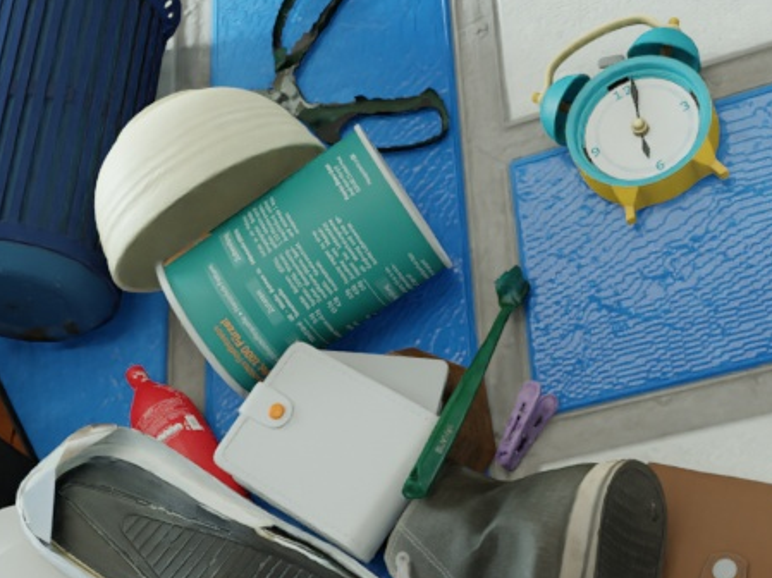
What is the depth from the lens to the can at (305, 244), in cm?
93.3
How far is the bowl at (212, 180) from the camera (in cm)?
95.8
